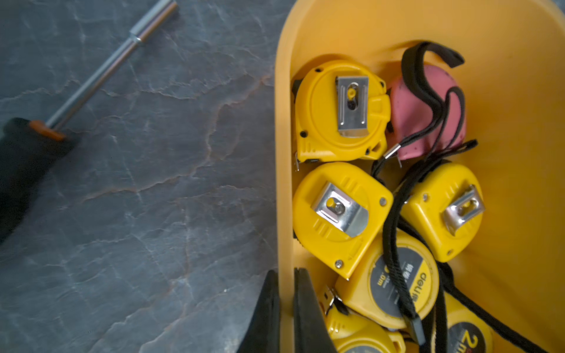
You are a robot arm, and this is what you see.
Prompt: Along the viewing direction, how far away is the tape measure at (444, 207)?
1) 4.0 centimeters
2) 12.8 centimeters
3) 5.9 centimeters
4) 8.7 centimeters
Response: 2)

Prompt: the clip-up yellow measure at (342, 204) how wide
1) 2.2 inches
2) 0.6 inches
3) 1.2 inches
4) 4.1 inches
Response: 1)

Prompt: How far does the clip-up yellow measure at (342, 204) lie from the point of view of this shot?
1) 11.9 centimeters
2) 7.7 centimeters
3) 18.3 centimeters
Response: 1)

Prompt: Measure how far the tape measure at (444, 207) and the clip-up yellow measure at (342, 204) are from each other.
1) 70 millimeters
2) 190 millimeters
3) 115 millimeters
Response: 1)

